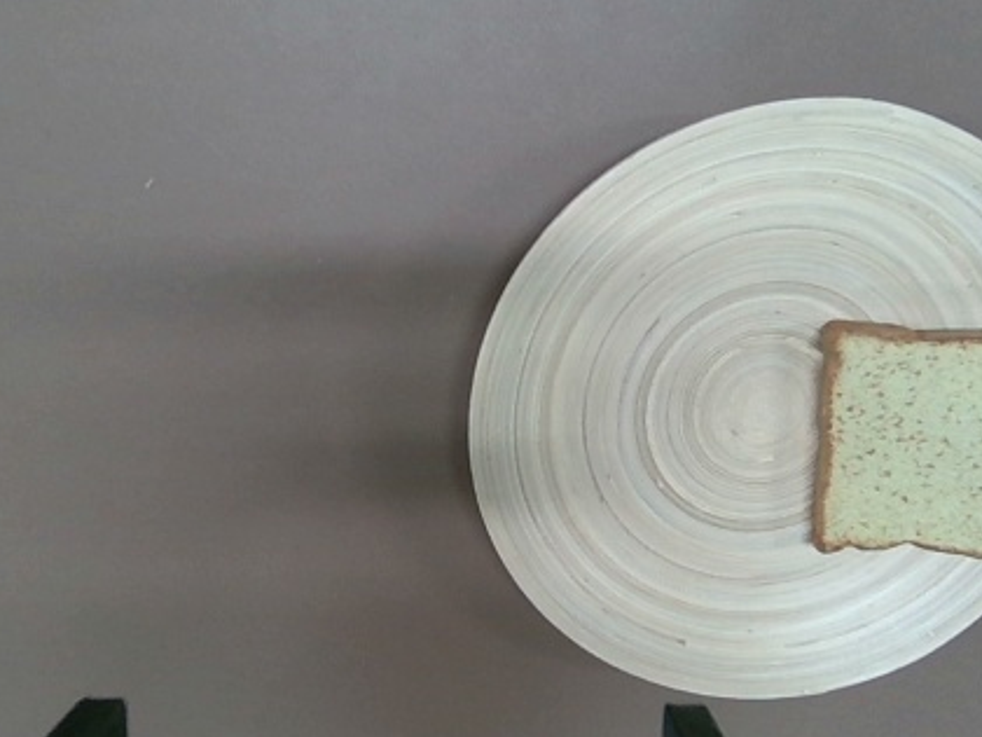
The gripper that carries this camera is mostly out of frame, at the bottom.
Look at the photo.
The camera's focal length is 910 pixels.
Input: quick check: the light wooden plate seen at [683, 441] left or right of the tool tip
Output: Looks like right.
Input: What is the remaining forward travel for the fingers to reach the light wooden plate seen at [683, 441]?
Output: The light wooden plate seen at [683, 441] is 29.5 centimeters ahead.
